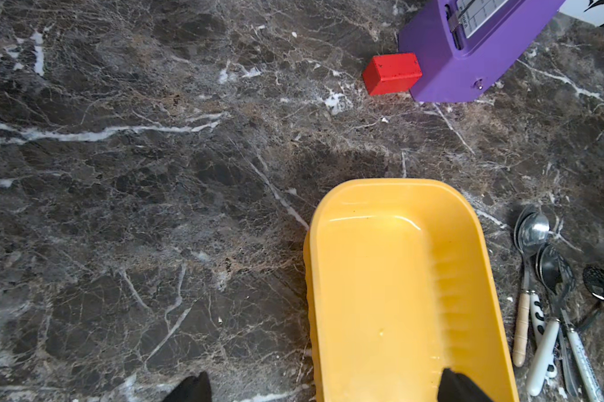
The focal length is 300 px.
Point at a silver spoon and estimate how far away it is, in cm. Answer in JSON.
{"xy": [533, 223], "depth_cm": 36.2}
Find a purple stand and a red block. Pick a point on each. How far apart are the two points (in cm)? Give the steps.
Purple stand: at (459, 72), depth ~ 33.3 cm
Red block: at (391, 74), depth ~ 32.8 cm
Gap in the image plane ~ 7.7 cm
Depth gap = 33.3 - 32.8 = 0.5 cm
Distance = sqrt(gap in the image plane**2 + depth gap**2) = sqrt(7.7**2 + 0.5**2) = 7.7 cm
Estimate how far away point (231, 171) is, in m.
0.279
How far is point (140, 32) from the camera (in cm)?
28.2
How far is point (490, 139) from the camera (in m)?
0.396
